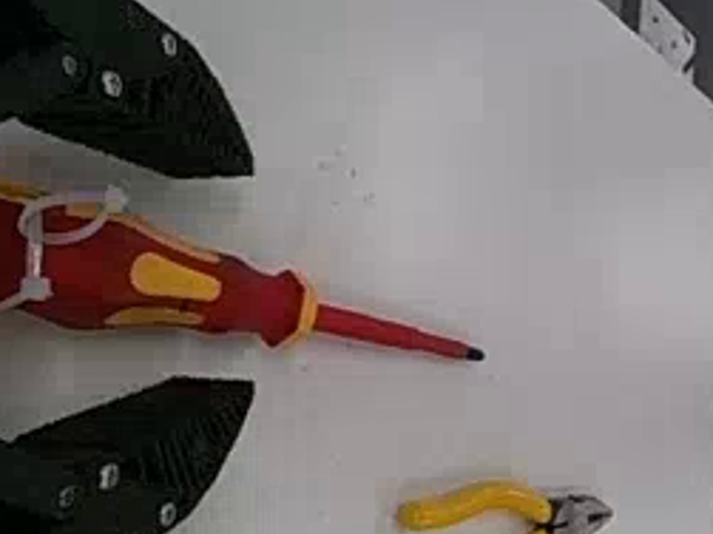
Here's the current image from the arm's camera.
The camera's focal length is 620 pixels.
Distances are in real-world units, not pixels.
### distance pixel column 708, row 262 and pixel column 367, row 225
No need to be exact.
Straight line: 33 cm.

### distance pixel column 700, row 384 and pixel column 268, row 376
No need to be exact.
Straight line: 36 cm.

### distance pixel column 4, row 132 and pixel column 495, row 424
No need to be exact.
Straight line: 22 cm.

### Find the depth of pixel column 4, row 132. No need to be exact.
That's 17 cm.

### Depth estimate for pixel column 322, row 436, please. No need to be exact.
Looks like 23 cm.

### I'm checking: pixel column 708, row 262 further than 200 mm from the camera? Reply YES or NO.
YES

